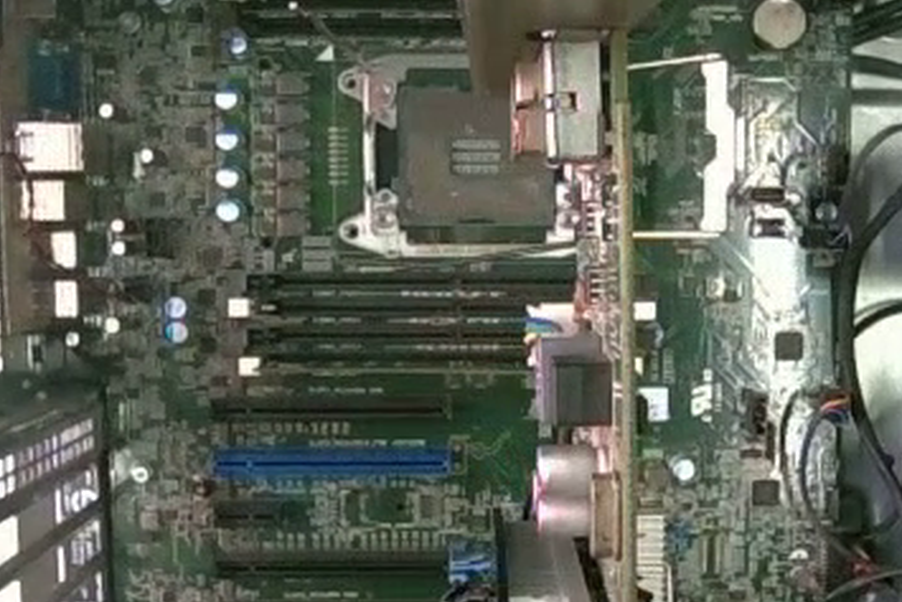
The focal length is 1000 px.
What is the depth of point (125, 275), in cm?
37.6
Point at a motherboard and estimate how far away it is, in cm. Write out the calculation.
Location: (326, 265)
Endpoints: (64, 337), (825, 283)
Apparent size = √((825 - 64)² + (337 - 283)²) = 763 px
Real size ≈ 28.8 cm
Depth = focal length · real size / apparent size = 1000 · 28.8 / 763 = 37.7 cm
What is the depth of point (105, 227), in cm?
37.3
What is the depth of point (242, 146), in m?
0.37
